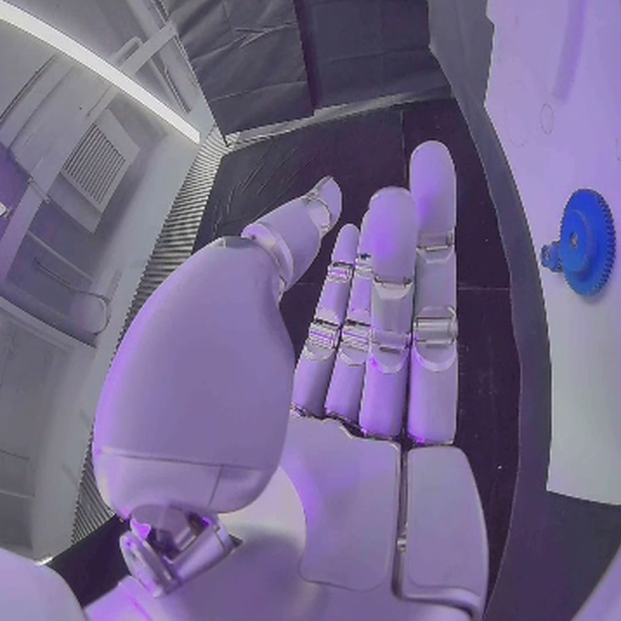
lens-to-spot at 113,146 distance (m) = 1.29
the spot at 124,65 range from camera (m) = 1.11
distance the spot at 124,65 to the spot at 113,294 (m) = 1.57
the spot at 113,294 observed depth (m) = 1.24
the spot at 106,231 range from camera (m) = 1.35
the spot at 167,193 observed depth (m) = 1.49
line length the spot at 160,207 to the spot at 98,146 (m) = 0.71
